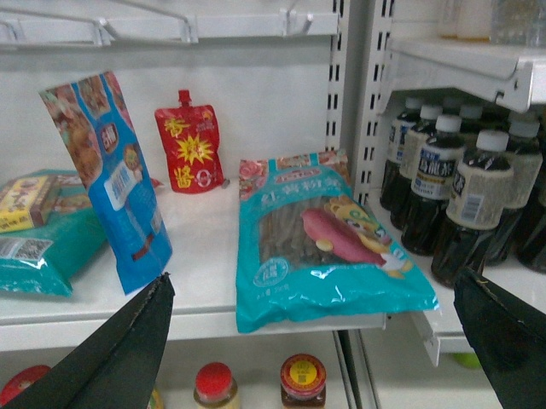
the depth at the spot at pixel (127,331) (cm)? No need to be exact.
7
Say whether the spot at pixel (73,37) is located less than 32 cm from the camera that shot this. True or false?
False.
When you look at this picture and think about how far things are from the camera, which would you say is nearer, the spot at pixel (195,272) or the spot at pixel (357,116)?
spot at pixel (195,272)
Which one's further back, the spot at pixel (467,257) or the spot at pixel (250,149)?
spot at pixel (250,149)
Measure the spot at pixel (357,116) to the spot at pixel (127,331), straight line. Give it in cm. No need to be exact.
64
